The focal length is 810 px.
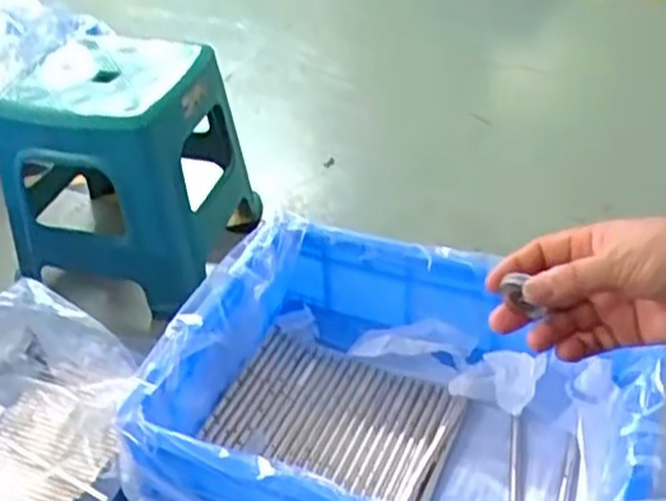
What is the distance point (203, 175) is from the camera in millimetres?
1257

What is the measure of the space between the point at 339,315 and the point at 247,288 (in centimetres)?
12.8

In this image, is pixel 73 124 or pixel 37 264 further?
pixel 37 264

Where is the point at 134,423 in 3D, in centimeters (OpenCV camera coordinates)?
(-16.2, 14.1, 65.3)

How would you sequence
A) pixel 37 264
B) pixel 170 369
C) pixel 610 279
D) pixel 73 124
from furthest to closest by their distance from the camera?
pixel 37 264 > pixel 73 124 > pixel 170 369 > pixel 610 279

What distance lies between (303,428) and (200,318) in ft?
0.491

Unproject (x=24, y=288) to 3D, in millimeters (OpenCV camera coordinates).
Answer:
(-307, 38, 796)

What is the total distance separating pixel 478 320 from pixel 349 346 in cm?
13.8

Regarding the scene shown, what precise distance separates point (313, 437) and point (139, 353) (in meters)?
0.222

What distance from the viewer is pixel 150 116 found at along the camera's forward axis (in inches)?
35.97

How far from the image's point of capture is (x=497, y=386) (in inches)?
30.76

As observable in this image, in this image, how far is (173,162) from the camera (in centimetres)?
95.8

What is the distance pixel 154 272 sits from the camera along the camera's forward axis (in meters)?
1.006

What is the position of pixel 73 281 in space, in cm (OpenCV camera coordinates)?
(-34.6, 4.1, 106.7)

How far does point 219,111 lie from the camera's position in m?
1.098

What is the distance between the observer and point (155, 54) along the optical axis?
1.070m

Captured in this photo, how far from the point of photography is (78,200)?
1250mm

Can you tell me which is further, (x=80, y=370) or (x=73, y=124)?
(x=73, y=124)

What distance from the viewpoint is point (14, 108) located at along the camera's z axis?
95.8cm

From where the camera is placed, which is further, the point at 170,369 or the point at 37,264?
the point at 37,264

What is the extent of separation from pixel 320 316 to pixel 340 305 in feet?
0.085

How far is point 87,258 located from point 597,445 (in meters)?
0.646

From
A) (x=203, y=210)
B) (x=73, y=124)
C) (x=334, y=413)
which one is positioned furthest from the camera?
(x=203, y=210)
